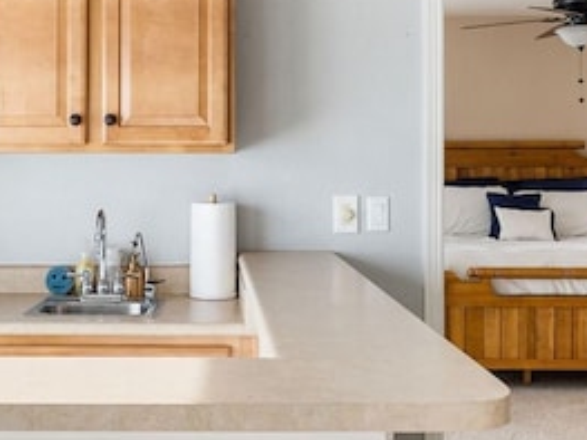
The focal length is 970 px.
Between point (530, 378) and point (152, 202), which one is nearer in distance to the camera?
point (152, 202)

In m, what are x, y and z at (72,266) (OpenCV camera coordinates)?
(-0.71, 0.15, 3.06)

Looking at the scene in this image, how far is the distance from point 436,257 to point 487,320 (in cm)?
245

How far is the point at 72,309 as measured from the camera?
114 inches

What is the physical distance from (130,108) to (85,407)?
5.77 ft

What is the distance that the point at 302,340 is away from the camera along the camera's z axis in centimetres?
153

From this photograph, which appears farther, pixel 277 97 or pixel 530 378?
pixel 530 378

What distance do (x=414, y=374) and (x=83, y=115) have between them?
1.72 m

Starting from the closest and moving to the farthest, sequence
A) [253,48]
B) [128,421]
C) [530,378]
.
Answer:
1. [128,421]
2. [253,48]
3. [530,378]

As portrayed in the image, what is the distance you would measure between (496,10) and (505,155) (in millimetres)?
1133

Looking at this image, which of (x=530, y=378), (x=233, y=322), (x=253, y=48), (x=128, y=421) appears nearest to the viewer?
(x=128, y=421)

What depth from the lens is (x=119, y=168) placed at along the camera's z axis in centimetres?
306

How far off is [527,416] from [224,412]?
4.09 metres

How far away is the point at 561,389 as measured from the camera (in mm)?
5525

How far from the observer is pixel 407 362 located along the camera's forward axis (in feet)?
4.46

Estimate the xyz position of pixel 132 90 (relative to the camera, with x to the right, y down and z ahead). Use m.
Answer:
(-0.46, -0.37, 2.75)

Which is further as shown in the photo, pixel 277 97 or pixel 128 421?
pixel 277 97

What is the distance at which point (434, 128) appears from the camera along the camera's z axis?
3097mm

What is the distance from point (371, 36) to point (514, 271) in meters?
2.71

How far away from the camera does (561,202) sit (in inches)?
278

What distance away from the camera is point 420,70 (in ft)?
10.1

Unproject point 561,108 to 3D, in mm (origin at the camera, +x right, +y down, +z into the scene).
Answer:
(2054, -869, 7757)

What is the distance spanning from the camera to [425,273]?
10.2ft
